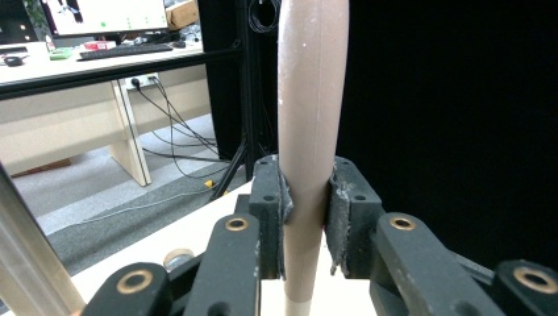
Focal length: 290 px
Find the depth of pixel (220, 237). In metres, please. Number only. 0.065
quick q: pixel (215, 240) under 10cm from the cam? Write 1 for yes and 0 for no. 1
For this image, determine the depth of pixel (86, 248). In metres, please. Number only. 1.349
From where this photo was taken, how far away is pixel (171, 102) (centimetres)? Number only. 167.4
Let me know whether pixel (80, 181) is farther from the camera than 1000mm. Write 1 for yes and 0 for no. 1
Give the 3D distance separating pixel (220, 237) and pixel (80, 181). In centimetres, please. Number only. 218.5
